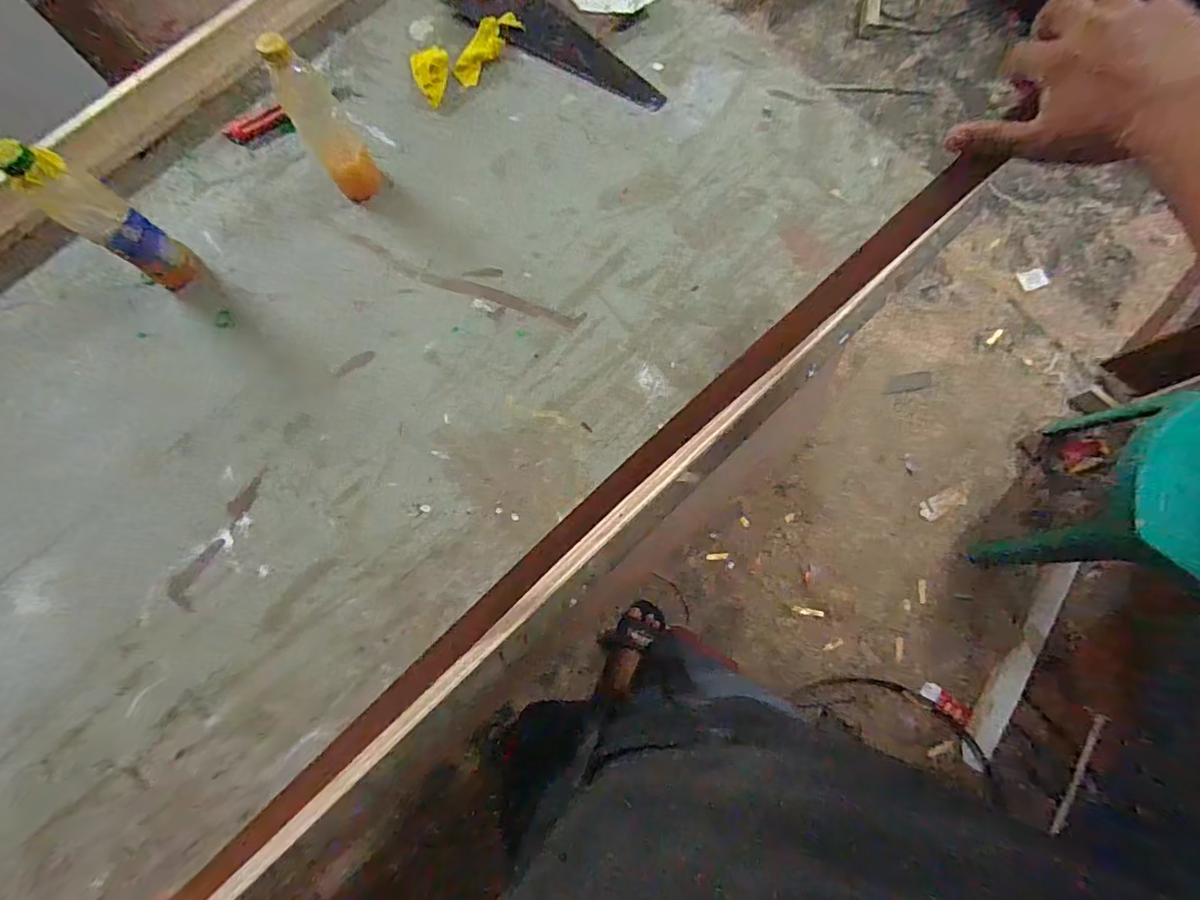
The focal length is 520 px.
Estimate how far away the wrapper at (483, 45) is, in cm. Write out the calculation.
Opposite edges: (512, 12), (458, 82)
Real size ~ 12.5 cm
Size in pixels = sqrt((512 - 458)**2 + (82 - 12)**2) = 88 px
Depth = focal length * real size / size in pixels = 520 * 12.5 / 88 = 73.9 cm
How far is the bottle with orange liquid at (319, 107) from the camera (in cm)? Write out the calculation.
Opposite edges: (264, 32), (371, 199)
Real size ~ 23.3 cm
Size in pixels = sqrt((371 - 264)**2 + (199 - 32)**2) = 198 px
Depth = focal length * real size / size in pixels = 520 * 23.3 / 198 = 61.2 cm
